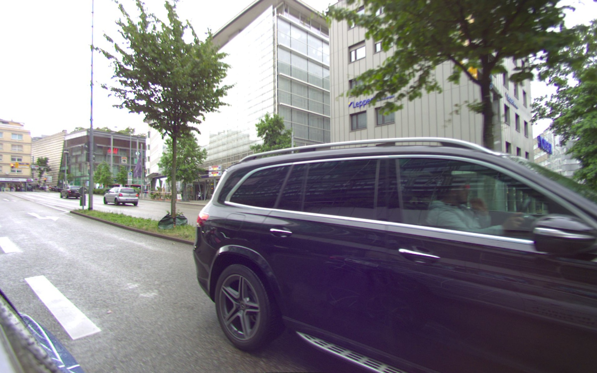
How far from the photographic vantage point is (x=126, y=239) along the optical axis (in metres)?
8.95

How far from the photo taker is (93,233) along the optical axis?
9.82 meters

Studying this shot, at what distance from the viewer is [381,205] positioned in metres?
2.07

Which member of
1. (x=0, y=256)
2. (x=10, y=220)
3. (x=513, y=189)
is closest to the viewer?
(x=513, y=189)

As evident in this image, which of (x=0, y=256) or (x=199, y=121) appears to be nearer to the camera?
(x=0, y=256)

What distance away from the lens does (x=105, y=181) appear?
58.8m

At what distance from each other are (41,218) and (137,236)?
885 centimetres

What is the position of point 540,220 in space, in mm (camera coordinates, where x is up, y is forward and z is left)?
(-169, 1546, -1228)

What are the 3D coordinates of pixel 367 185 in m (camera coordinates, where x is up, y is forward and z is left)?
(0.00, 2.28, -0.54)

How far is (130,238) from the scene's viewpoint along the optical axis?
8.96 metres

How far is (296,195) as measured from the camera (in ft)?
8.93

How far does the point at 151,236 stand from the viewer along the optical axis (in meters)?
9.06

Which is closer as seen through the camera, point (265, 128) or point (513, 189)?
point (513, 189)

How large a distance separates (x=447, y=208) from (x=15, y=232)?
12747 millimetres

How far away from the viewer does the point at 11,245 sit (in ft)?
25.7

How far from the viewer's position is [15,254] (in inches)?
266

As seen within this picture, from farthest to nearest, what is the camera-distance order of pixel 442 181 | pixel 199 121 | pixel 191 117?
pixel 199 121 > pixel 191 117 > pixel 442 181

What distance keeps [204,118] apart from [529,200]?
456 inches

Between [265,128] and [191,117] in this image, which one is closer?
[191,117]

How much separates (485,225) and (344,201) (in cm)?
119

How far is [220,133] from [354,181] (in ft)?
152

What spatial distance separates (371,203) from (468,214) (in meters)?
1.28

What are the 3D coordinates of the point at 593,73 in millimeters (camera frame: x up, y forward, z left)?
(1476, 4217, -4077)
